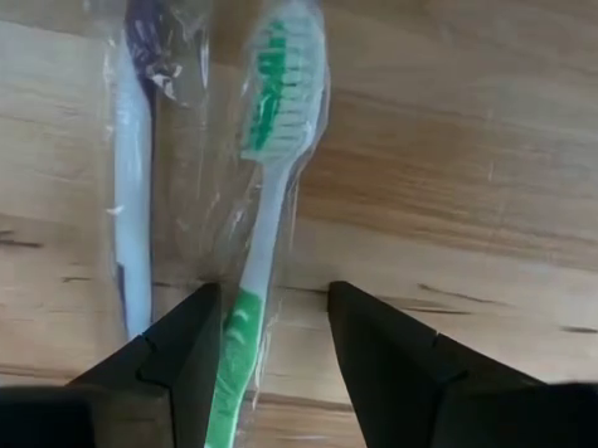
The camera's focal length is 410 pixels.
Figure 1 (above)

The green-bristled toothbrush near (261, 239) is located 0.019 metres from the end effector's fingertips.
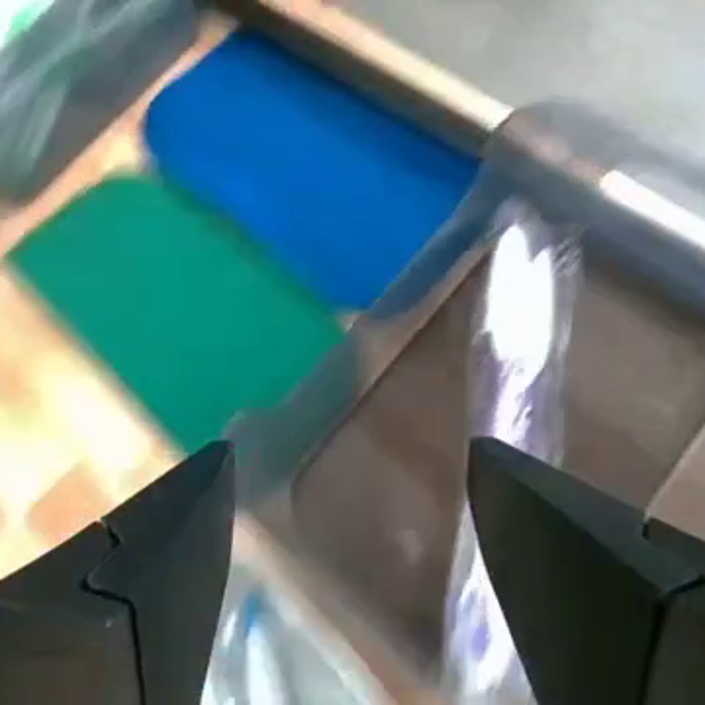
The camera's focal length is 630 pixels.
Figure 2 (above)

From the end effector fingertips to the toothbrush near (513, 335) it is 0.177 metres.
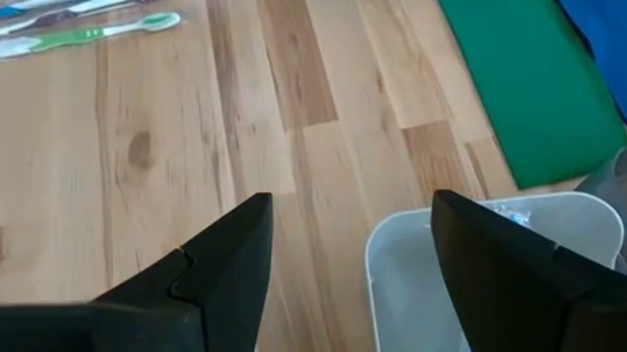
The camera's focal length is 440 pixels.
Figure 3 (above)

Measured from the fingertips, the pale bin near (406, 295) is 0.204 metres away.
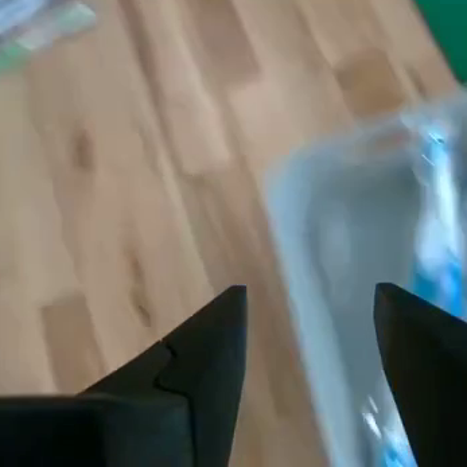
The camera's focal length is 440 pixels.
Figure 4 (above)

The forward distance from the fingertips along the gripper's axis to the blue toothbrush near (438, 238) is 0.120 metres.
